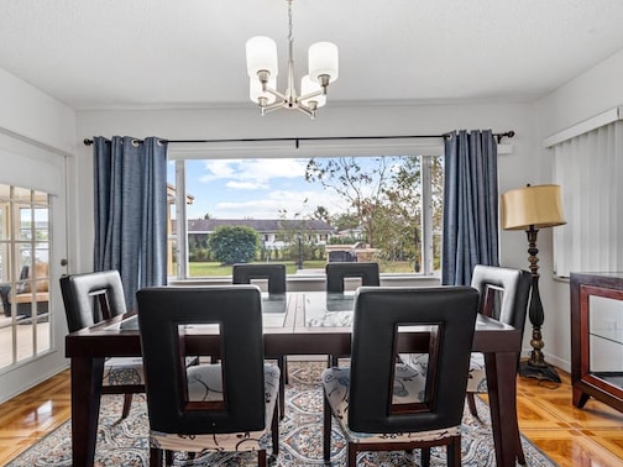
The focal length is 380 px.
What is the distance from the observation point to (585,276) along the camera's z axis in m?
2.42

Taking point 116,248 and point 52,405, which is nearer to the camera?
point 52,405

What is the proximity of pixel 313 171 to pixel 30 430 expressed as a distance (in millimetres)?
2830

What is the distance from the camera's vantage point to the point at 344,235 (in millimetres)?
3642

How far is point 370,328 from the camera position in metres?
1.26

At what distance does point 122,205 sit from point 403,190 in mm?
2525

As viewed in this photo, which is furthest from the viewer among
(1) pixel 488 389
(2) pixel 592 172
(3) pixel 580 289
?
(2) pixel 592 172

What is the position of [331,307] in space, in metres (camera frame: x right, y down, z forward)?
(0.11, 0.40, 2.05)

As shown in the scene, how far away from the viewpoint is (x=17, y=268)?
2.82m

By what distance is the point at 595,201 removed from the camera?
2915 mm

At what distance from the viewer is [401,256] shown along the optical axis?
3632 mm

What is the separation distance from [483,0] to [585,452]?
2.35m

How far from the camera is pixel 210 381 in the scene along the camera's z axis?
1591mm

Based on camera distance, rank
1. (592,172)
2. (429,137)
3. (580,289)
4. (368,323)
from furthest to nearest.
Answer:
1. (429,137)
2. (592,172)
3. (580,289)
4. (368,323)

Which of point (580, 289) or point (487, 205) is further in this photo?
point (487, 205)

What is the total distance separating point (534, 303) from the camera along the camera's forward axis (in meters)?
3.06

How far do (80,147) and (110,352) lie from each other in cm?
265

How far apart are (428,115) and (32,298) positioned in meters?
3.63

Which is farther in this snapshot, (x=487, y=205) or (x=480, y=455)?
(x=487, y=205)

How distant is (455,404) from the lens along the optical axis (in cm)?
135

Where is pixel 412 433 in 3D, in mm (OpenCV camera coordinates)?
(356, 709, 1356)

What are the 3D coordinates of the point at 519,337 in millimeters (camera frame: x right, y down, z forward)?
(819, 412, 1526)

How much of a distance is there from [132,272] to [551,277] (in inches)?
142
